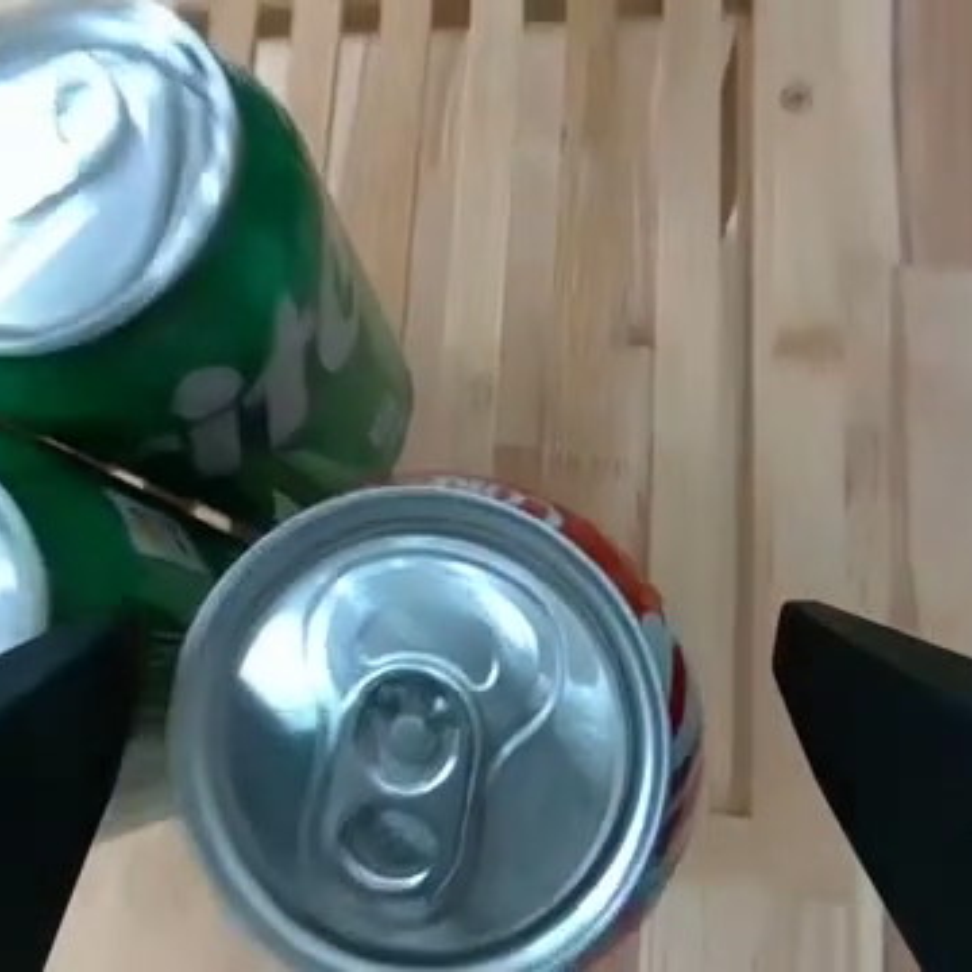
Query: Reading the picture downward from its upper edge, which comes last, the red Coke can at (422,730) or the green Sprite can at (152,230)?
[a] the red Coke can [b] the green Sprite can
Result: a
Query: Splitting the image down the middle and listing items per half, on which half's list, right or left, does the green Sprite can at (152,230) not appear?
[a] left [b] right
Result: b
Query: If the red Coke can at (422,730) and the green Sprite can at (152,230) swapped places, on which side of the green Sprite can at (152,230) would the red Coke can at (422,730) then be in the image, left or right?
[a] left [b] right
Result: a
